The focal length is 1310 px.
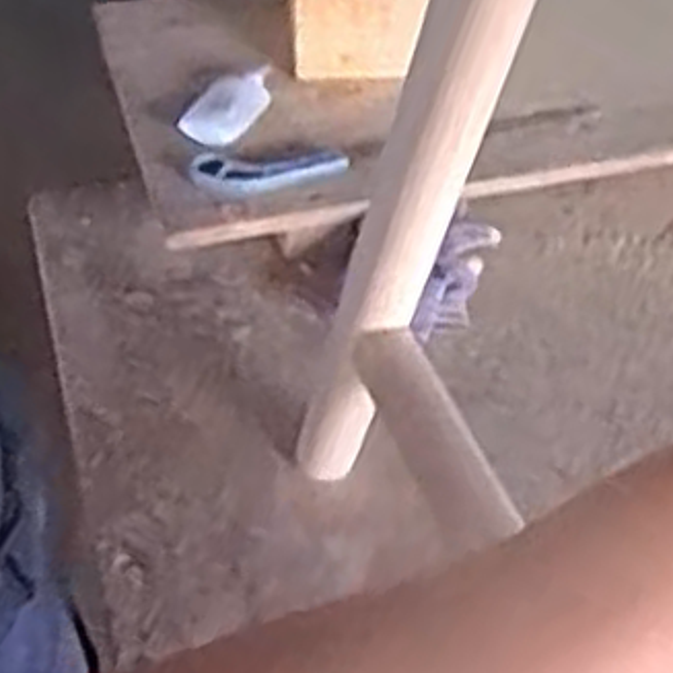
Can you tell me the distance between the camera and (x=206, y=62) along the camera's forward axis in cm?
105.0

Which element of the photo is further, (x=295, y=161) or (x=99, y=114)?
(x=99, y=114)

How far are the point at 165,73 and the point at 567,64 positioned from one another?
0.326 metres

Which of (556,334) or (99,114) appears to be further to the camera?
(99,114)

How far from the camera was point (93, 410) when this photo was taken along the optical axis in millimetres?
861

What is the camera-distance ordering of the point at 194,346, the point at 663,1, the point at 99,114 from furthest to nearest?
the point at 99,114 → the point at 663,1 → the point at 194,346

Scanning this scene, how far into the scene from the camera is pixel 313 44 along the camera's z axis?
3.375 feet

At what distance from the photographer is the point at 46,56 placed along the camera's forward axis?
2792 mm

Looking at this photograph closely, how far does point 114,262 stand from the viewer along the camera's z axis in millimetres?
956

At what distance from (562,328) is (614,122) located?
0.196 m

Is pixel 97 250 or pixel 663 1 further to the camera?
pixel 663 1

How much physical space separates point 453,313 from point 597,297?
0.111 meters

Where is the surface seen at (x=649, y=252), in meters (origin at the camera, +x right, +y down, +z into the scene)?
(0.235, -0.063, 0.978)

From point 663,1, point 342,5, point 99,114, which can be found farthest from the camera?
point 99,114

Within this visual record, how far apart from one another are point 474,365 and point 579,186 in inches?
9.05

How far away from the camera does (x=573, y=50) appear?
43.07 inches

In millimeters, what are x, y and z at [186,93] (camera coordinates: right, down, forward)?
(-118, -191, 1039)

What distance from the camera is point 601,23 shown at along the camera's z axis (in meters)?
1.134

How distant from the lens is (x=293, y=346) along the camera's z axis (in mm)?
911

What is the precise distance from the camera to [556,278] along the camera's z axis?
976 millimetres

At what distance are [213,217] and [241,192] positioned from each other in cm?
2.9

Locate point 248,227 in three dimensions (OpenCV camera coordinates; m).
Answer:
(-0.062, -0.077, 0.930)
